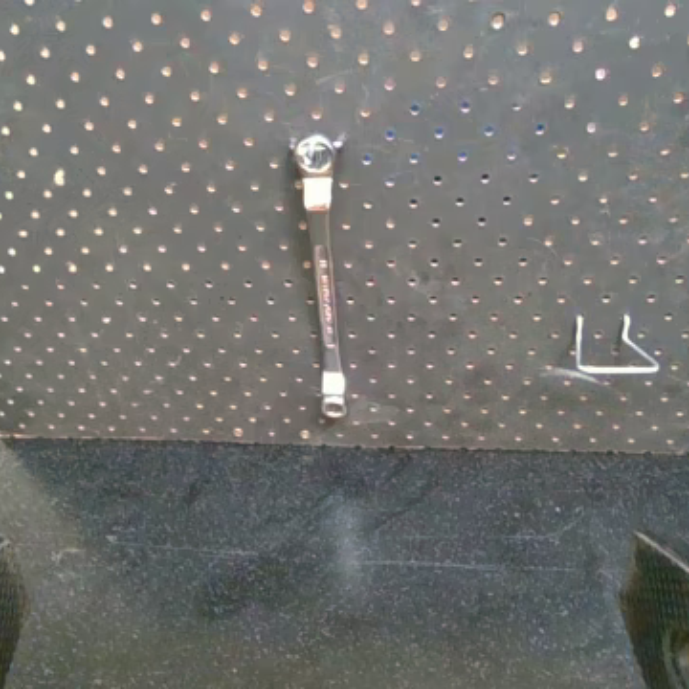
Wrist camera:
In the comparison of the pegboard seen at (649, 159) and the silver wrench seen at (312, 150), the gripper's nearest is the silver wrench.
